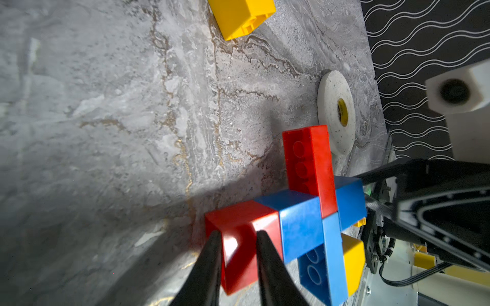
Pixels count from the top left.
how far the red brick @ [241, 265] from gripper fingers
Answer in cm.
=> 1.0
